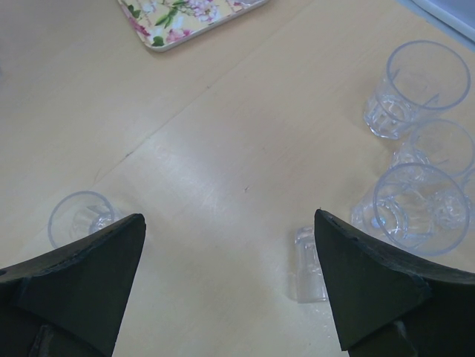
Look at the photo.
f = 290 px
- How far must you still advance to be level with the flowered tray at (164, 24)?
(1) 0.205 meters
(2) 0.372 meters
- 2
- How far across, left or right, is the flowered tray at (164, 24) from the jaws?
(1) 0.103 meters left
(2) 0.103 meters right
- 1
